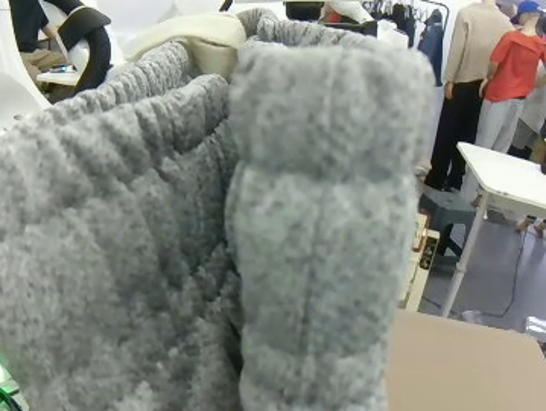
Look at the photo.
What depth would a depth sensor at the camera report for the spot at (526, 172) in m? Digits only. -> 2.03
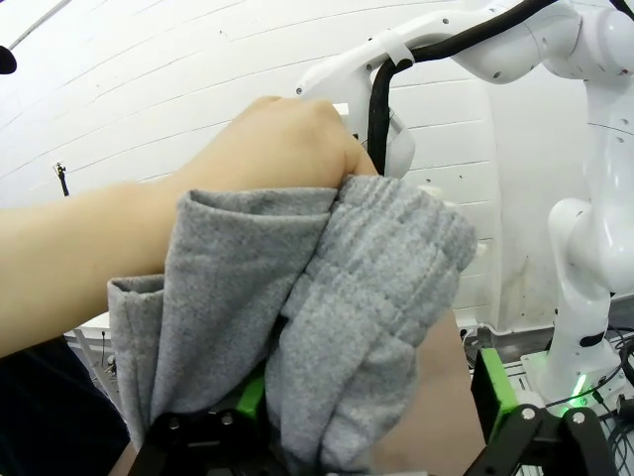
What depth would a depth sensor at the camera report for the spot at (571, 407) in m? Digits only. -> 0.51
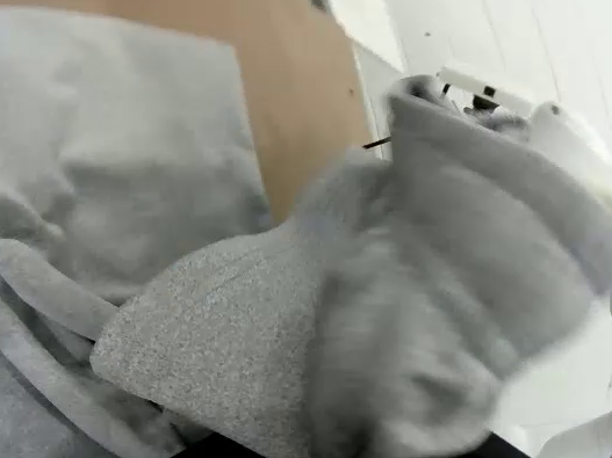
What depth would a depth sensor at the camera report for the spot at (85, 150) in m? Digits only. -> 0.23
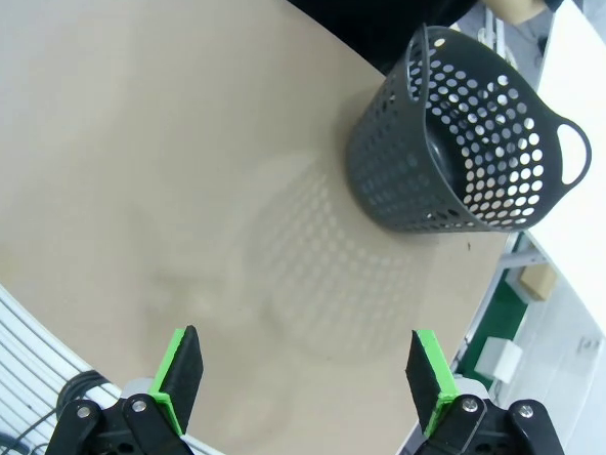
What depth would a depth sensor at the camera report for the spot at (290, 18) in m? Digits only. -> 0.53
